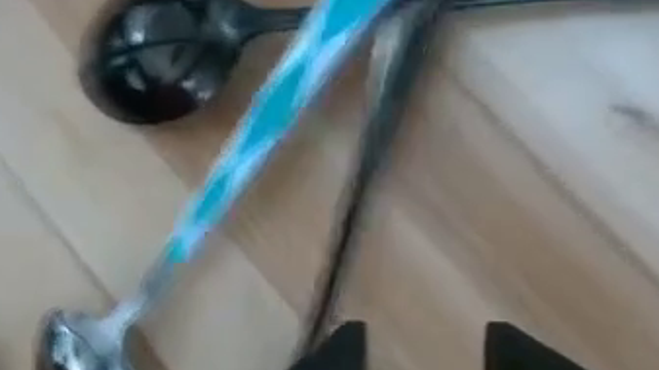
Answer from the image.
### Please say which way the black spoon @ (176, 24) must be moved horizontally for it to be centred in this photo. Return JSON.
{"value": "right"}

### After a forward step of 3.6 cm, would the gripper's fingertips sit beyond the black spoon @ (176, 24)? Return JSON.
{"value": false}

